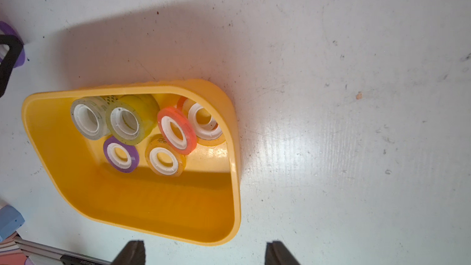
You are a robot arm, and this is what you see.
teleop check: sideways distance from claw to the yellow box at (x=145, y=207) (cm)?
Left 8.8cm
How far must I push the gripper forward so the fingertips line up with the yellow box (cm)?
14.7cm
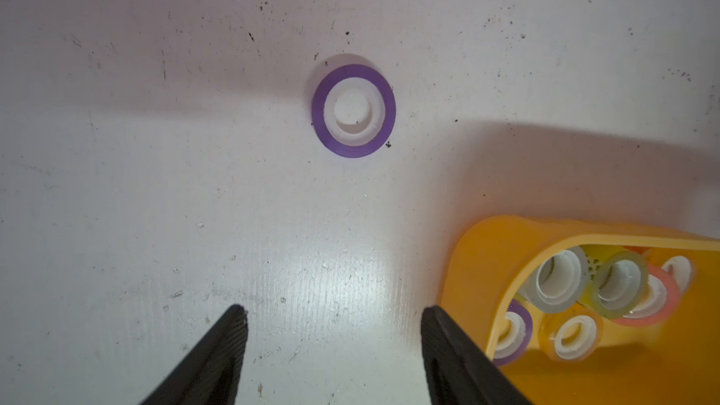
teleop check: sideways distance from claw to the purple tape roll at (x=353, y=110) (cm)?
Right 1.5cm
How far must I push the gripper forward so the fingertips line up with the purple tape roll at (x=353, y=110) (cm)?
11.1cm
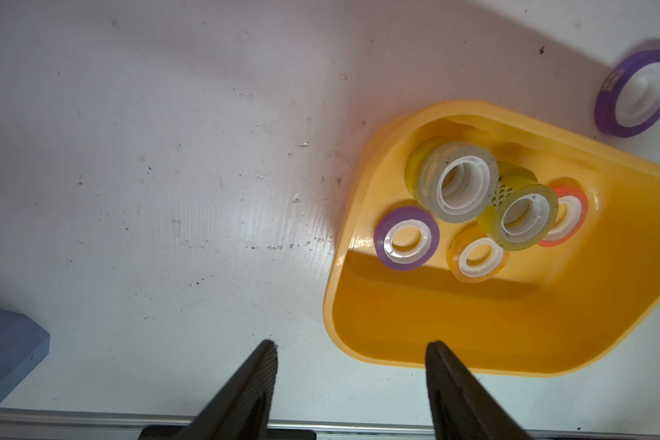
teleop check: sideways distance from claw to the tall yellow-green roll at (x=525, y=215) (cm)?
Right 13.1cm
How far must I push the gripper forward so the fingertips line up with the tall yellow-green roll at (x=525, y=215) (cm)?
10.1cm
